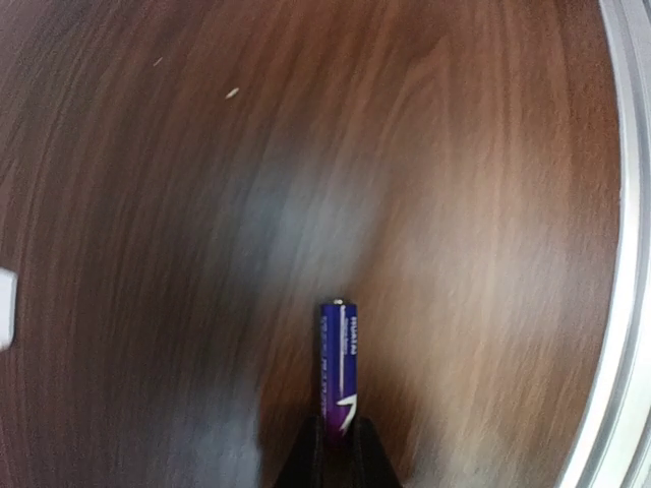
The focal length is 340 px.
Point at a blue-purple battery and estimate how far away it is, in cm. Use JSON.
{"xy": [338, 314], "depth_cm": 9.6}
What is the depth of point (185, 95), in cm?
11.1
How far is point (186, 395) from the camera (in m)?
0.102
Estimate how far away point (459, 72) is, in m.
0.108
